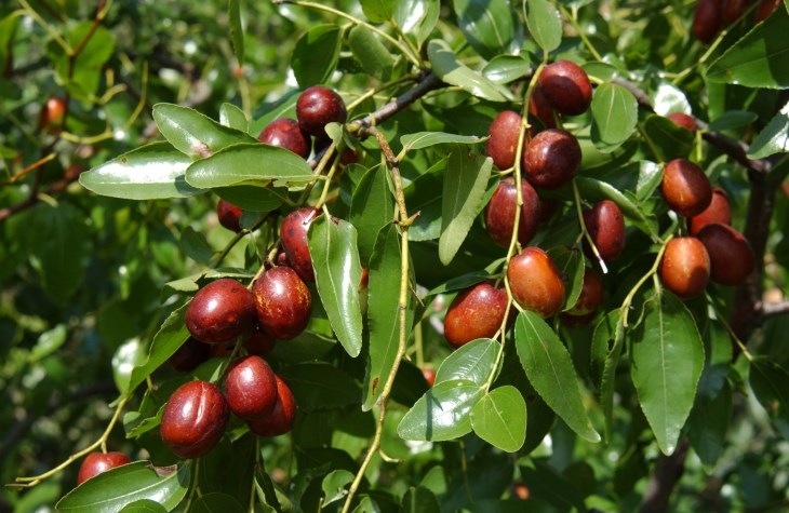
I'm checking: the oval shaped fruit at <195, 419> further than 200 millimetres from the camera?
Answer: yes
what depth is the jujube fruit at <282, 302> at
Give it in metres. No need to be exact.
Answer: Maybe 0.44 metres.
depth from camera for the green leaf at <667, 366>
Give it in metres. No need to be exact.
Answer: Maybe 0.47 metres.
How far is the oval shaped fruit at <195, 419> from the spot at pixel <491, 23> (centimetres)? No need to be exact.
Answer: Estimated: 22 centimetres.
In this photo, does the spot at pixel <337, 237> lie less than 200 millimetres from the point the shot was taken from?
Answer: no
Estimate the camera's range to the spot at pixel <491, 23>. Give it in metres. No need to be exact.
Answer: The camera is 0.55 metres from the spot at pixel <491, 23>.
